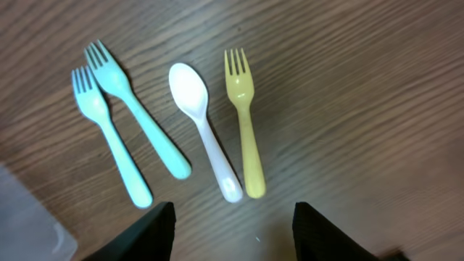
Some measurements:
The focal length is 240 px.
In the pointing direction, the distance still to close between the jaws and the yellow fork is fifteen centimetres.
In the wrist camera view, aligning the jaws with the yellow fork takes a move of one centimetre right and two centimetres up.
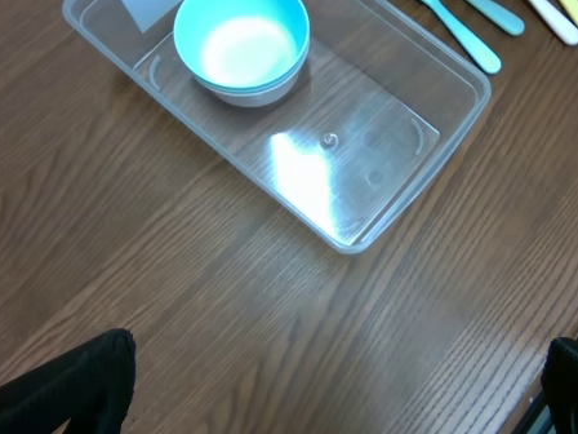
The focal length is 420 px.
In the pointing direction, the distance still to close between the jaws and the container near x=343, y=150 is thirty-three centimetres.
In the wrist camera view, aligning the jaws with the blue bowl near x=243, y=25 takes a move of ten centimetres left and five centimetres up.
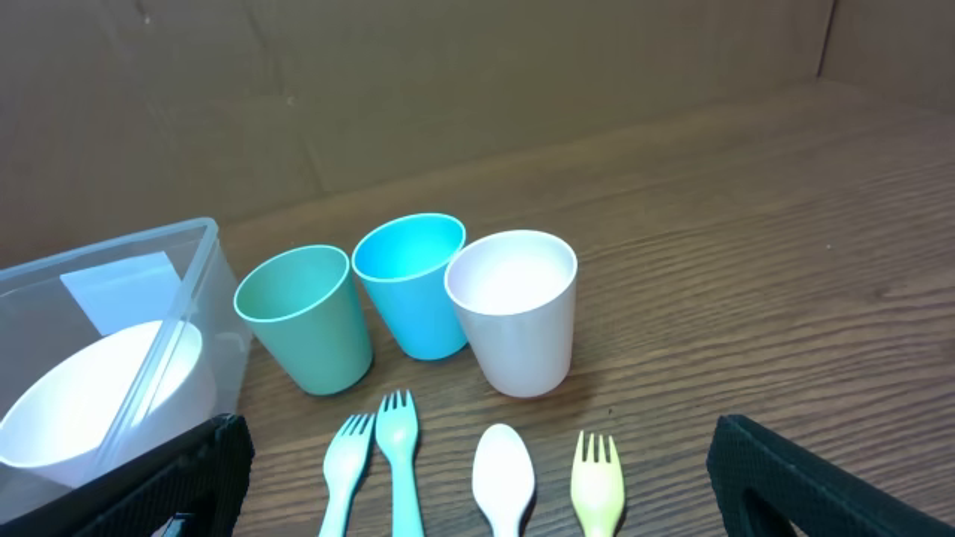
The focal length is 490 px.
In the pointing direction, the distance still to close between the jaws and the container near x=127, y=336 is twenty-four centimetres.
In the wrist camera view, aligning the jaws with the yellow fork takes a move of six centimetres right and thirteen centimetres down.
